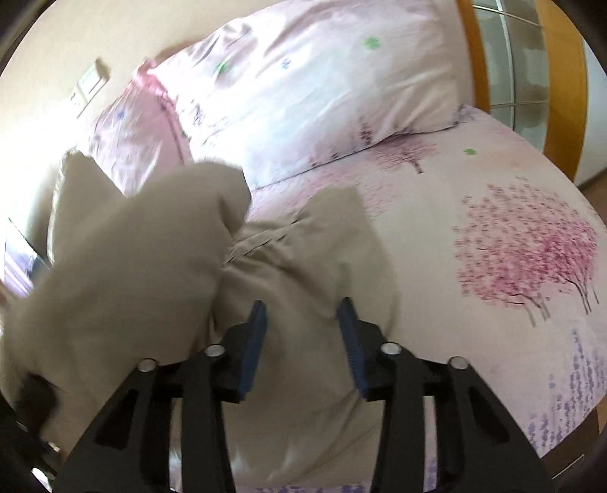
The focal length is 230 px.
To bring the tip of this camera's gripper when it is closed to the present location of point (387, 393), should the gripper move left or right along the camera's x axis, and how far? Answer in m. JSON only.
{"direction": "right", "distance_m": 0.027}

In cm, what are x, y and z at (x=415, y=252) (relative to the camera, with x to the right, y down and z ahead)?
(12.6, 0.5, 23.8)

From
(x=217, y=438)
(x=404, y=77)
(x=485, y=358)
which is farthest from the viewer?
(x=404, y=77)

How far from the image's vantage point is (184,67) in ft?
0.988

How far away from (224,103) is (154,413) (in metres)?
0.462

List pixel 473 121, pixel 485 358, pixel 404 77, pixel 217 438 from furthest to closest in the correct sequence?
pixel 473 121 → pixel 404 77 → pixel 485 358 → pixel 217 438

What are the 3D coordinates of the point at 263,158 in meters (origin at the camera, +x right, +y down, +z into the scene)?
(-0.072, -0.168, 0.414)

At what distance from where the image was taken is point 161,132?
0.417 m

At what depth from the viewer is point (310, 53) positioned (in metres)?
0.281

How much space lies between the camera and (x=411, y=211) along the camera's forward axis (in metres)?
0.276

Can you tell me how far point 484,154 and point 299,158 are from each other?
0.340 metres

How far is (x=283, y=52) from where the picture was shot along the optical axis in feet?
0.937

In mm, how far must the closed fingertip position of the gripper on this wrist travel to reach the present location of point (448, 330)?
143

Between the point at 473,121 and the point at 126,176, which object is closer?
the point at 473,121

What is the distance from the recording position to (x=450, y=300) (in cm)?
18.8

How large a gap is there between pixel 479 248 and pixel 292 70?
1.230 ft

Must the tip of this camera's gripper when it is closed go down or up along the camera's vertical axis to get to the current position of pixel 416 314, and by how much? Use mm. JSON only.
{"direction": "down", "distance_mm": 26}

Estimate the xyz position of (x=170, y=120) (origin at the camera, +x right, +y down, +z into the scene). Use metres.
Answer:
(-0.303, -0.294, 0.418)

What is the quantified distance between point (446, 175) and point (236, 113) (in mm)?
373

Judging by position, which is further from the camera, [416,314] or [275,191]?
[275,191]

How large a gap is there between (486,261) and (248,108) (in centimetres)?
42.9

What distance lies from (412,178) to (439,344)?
0.790 feet

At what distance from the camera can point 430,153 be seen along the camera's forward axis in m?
0.334

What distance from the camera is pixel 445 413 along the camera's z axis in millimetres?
49

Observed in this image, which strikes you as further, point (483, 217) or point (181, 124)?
point (181, 124)

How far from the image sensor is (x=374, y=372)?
0.226 feet

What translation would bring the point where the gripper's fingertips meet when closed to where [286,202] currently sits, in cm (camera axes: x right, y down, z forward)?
(-2.7, -11.2, 25.7)
